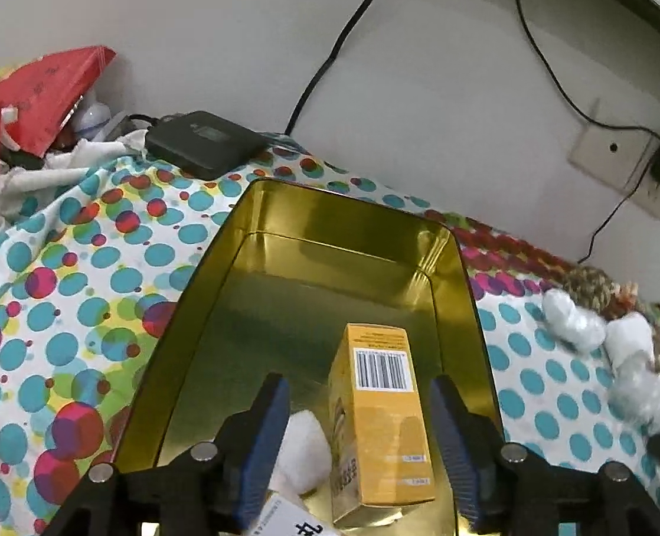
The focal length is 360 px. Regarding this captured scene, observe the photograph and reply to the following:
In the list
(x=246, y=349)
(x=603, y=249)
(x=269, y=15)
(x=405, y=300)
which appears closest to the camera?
(x=246, y=349)

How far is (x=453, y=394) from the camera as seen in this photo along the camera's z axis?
98 millimetres

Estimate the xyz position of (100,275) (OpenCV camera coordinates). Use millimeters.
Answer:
(-164, 3, 223)

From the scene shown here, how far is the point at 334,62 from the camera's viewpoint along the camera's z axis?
0.345m

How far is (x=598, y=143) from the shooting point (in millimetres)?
303

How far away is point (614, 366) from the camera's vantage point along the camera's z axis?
0.251m

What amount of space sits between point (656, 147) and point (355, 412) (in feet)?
1.418

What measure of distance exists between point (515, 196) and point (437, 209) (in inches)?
3.78

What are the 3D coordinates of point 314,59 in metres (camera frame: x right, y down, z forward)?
(-0.021, -0.225, 0.348)

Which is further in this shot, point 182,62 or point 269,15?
point 182,62

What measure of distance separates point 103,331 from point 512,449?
22.1cm

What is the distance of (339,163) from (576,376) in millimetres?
336

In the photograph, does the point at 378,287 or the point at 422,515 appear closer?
the point at 422,515

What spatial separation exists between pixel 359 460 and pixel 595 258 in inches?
17.13

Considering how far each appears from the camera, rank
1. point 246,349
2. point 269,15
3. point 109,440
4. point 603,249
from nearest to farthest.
point 109,440, point 246,349, point 269,15, point 603,249

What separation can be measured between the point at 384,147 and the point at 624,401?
1.163ft

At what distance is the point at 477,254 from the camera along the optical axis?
13.76 inches

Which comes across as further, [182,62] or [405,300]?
[182,62]

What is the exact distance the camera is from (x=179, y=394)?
173 mm

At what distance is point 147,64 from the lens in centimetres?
38.2

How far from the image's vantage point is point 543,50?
0.272 meters

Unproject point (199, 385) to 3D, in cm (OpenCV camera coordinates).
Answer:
(-7.1, 6.2, 18.0)

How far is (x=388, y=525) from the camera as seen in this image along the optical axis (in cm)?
14.5
